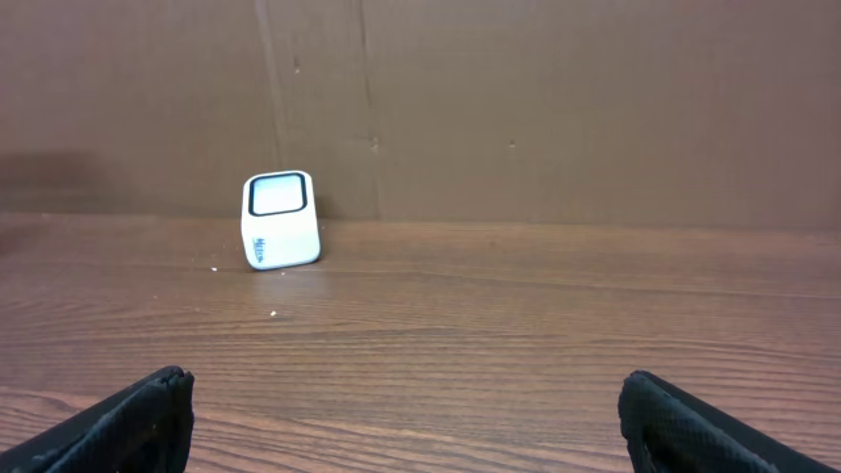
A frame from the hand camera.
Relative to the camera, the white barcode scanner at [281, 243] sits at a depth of 51.5 centimeters.
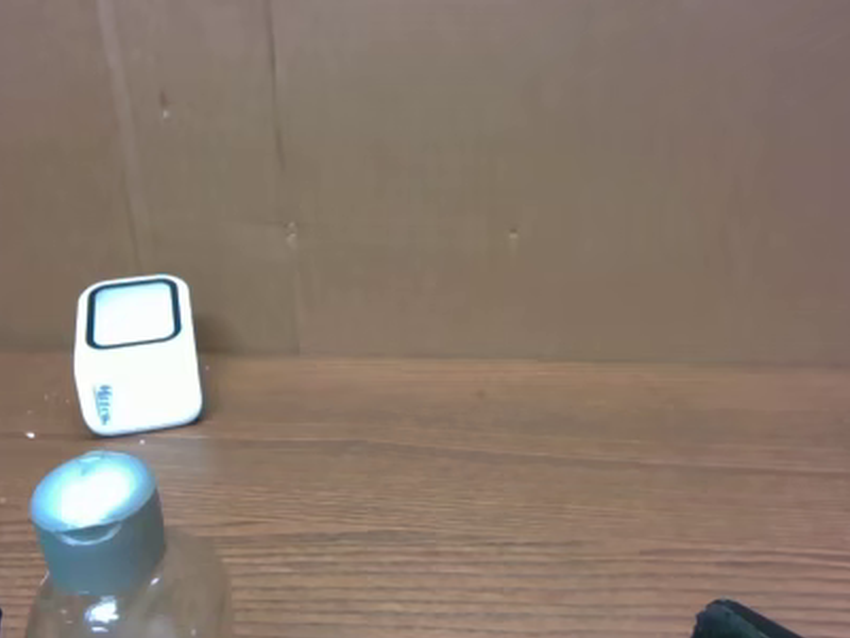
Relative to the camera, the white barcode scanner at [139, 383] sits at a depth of 51.1 centimeters.
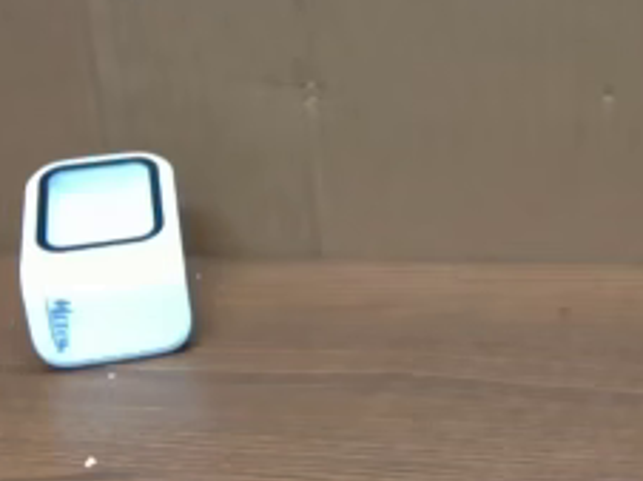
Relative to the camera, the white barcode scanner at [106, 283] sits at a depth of 50.9 centimeters.
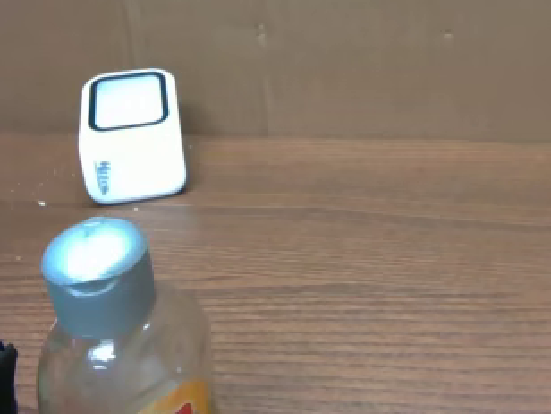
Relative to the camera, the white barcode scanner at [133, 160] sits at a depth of 51.1 centimeters.
